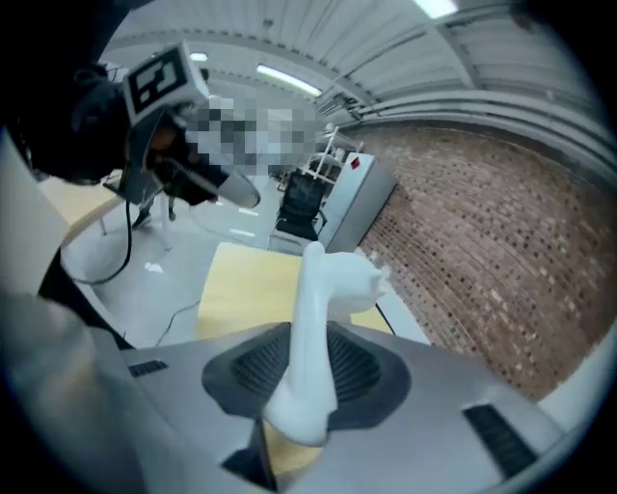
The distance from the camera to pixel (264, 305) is 35.6 centimetres.
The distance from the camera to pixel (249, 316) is 31.0 centimetres.
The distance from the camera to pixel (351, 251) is 221.9 centimetres.
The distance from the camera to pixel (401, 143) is 160.9 centimetres.
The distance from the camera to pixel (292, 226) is 158.7 centimetres.
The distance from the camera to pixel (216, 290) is 32.2 centimetres.
